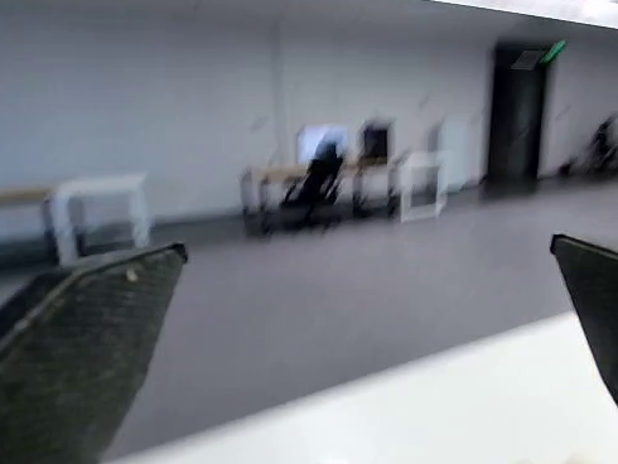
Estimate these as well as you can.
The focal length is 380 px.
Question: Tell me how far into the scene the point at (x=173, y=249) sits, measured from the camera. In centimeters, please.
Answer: 8.9 cm

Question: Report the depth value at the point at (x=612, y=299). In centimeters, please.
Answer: 7.1 cm

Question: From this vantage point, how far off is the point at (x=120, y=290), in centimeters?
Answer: 7.2 cm

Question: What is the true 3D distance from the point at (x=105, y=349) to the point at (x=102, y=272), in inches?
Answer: 0.5 in

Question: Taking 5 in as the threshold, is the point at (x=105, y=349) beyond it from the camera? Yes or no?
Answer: No

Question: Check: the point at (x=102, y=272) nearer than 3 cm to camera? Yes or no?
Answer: No

